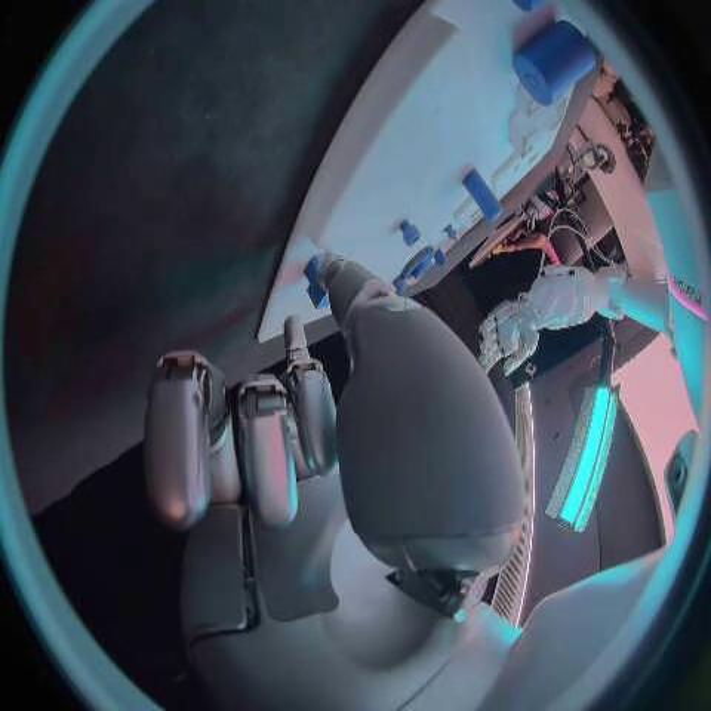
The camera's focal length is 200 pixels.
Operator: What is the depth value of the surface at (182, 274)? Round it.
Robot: ~8 cm.
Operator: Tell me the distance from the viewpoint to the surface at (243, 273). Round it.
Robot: ~11 cm.
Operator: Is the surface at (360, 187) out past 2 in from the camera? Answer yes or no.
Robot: Yes.
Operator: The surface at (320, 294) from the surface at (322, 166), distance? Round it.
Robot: ~6 cm.
